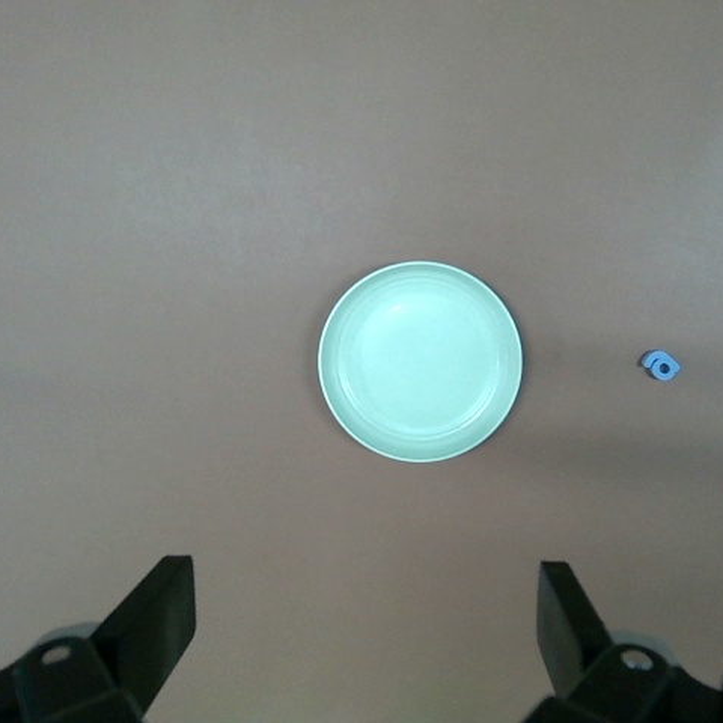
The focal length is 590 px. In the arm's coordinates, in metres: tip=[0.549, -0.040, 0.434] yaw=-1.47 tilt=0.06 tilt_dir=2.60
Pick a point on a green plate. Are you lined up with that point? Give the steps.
Green plate: at (419, 363)
Where the gripper would land: (410, 371)
Gap right in the image ≈ 0.010 m
Gap up in the image ≈ 0.008 m
Image right, in the arm's axes = (cos(yaw), sin(yaw)) = (cos(-1.47), sin(-1.47)) = (0.101, -0.995)
Image up, in the arm's axes = (-sin(yaw), cos(yaw)) = (0.995, 0.101)
Move = gap right * image right + gap up * image up = 0.010 * (0.101, -0.995) + 0.008 * (0.995, 0.101) = (0.009, -0.009) m
New position = tip + move = (0.549, -0.040) + (0.009, -0.009) = (0.558, -0.049) m
Distance to move = sqrt(0.009^2 + (-0.009)^2) = 0.013 m
Lined up (within 0.02 m)? 0.013 < 0.02, so yes
